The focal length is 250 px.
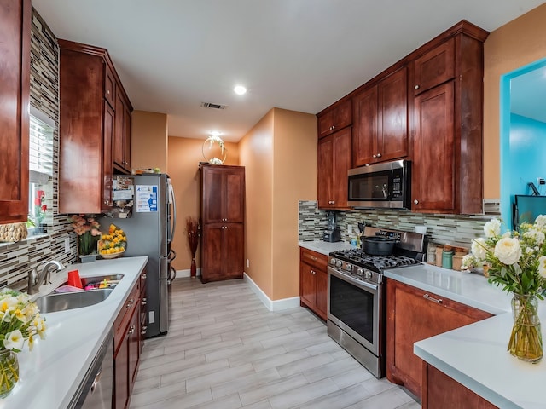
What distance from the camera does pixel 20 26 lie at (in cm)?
101

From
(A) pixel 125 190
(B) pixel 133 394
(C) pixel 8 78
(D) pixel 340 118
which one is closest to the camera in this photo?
(C) pixel 8 78

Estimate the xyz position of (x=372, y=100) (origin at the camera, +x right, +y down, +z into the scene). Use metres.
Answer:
(1.03, -1.08, 2.59)

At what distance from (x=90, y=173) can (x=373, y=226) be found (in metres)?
2.91

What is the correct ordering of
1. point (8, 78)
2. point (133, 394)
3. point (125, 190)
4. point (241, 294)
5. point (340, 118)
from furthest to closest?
point (241, 294), point (340, 118), point (125, 190), point (133, 394), point (8, 78)

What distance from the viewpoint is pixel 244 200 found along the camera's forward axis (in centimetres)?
465

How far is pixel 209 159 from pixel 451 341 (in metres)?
4.64

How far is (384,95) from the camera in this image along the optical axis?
244cm

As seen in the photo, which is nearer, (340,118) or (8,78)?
(8,78)

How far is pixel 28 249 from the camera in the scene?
1.61m

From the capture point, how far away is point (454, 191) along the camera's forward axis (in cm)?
181

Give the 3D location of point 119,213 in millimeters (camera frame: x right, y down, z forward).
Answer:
(-1549, 90, 2504)

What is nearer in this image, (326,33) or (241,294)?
(326,33)

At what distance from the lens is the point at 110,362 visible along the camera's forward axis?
1276 mm

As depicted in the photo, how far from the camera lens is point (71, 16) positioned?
1715 millimetres

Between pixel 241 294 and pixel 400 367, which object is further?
pixel 241 294

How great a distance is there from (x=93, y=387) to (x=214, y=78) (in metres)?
2.54

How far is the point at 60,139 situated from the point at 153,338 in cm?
209

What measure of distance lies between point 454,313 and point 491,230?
2.82 feet

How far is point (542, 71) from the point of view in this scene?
2141 mm

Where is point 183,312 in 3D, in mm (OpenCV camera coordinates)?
(-1161, 1405, 3242)

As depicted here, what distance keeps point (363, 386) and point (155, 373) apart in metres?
1.71

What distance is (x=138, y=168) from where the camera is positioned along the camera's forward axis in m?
3.34
